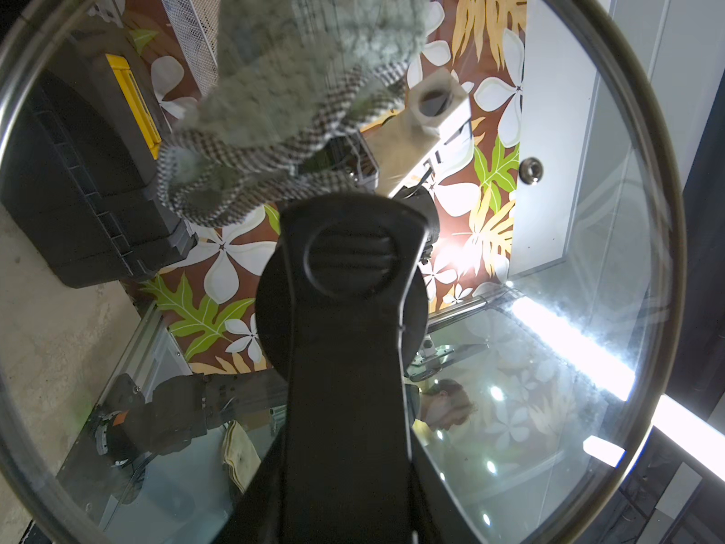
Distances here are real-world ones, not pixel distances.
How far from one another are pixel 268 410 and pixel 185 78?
55.1 centimetres

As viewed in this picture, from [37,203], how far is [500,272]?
1005 mm

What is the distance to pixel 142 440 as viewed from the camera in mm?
411

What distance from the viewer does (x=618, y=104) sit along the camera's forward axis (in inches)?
4.88

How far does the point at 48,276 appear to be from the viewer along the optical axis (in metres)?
0.406

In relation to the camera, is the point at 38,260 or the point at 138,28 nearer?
the point at 38,260

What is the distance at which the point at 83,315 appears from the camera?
449 mm

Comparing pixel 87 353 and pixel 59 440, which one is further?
pixel 87 353

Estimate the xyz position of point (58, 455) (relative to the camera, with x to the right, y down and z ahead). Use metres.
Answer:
(-0.367, 0.207, 0.354)

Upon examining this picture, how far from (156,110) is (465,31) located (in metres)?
0.613

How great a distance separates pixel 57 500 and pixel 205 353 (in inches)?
28.00

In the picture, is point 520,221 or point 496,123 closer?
point 496,123

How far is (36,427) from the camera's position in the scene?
33.6 cm

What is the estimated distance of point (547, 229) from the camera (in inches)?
37.46

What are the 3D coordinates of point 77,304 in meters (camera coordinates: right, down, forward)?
(-0.435, 0.046, 0.445)

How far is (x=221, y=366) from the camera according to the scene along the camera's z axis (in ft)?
2.552

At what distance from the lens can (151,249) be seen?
42.9 cm
